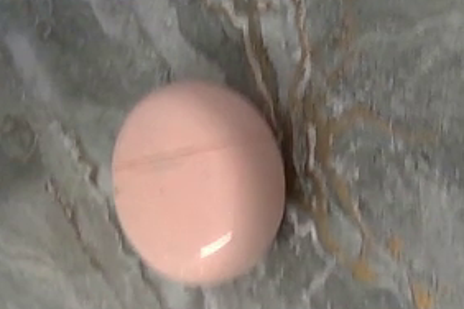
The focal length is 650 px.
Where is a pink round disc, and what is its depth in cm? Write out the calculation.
Position in the image: (198, 170)
Edges: (198, 83), (198, 283)
Span in pixels = 283 − 83 = 200 px
True span ≈ 4.7 cm
Distance = focal length × true span ÷ span in pixels = 650 × 4.7 ÷ 200 = 15.3 cm
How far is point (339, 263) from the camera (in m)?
0.149
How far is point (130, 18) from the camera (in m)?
0.184
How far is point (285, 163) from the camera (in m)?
0.156
